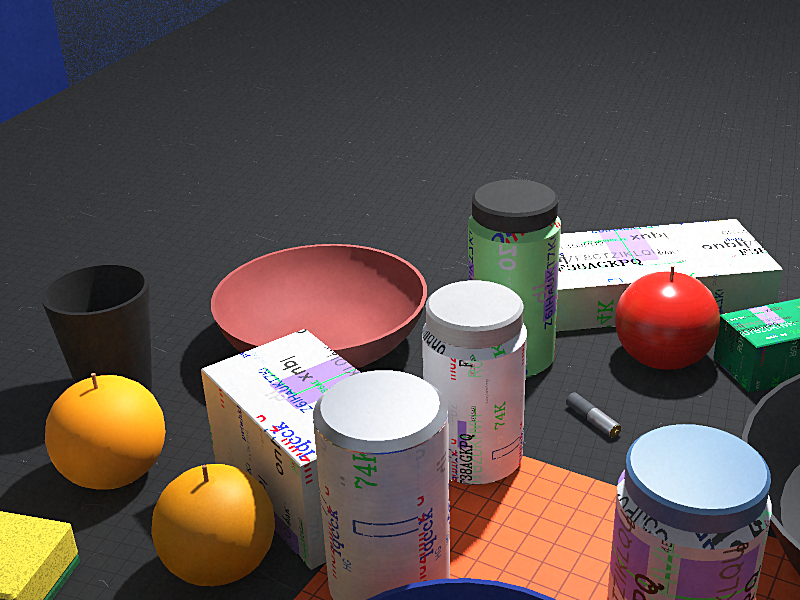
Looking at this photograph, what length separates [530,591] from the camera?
48.7 cm

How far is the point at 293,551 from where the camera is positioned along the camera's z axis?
0.593m

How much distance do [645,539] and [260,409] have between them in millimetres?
222

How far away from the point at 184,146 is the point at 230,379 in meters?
0.598

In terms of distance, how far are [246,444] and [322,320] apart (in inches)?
8.77

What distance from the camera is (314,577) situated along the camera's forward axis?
1.872ft

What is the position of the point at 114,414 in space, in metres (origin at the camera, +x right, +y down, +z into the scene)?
(-0.170, 0.068, 0.613)

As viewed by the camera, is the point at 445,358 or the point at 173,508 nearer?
the point at 173,508

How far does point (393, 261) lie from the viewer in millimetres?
805

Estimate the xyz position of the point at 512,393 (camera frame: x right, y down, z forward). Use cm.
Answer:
(6.6, 5.4, 60.1)

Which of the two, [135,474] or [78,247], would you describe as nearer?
[135,474]

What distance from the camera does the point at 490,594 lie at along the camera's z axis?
492 mm

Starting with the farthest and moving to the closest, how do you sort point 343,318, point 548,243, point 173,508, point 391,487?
1. point 343,318
2. point 548,243
3. point 173,508
4. point 391,487

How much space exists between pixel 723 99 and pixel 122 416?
0.871 metres

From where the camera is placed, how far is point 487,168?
1065 mm

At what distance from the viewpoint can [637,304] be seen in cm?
71.2

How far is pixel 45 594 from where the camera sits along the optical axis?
55.8 cm

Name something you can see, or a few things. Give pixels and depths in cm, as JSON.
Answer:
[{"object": "box", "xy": [655, 249], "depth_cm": 81.6}, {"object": "jar", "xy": [690, 517], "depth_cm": 47.0}]
